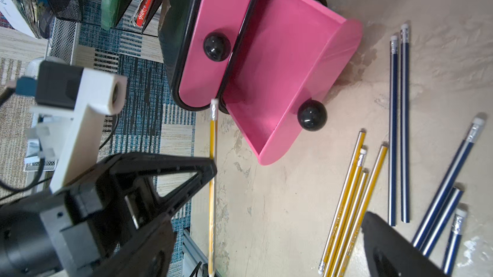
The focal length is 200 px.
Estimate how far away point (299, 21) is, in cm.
25.3
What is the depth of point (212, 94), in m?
0.281
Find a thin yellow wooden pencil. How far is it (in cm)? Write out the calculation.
Location: (361, 133)
Endpoints: (320, 274), (363, 130)
Size in the image = √((363 − 320)² + (274 − 130)²) = 150 px
Real size ≈ 19.4 cm
Depth = focal length × real size / size in the image = 200 × 19.4 / 150 = 25.9 cm
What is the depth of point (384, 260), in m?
0.081
